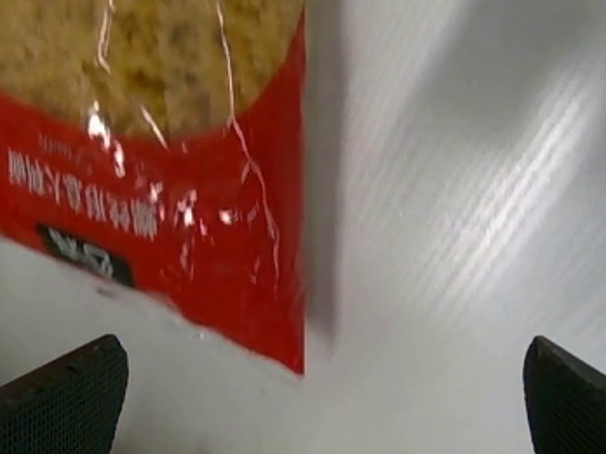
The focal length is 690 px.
Input: Range to the surface at (575, 439) (centimeters)? No need to be exact. Write numbers in words.
Output: Eleven centimetres.
Input: Does the surface at (603, 453) lie beyond 16 centimetres of the camera? True or false?
Output: False.
Input: is the surface at (223, 193) closer than 55 centimetres to the camera
True or false?
Output: True.
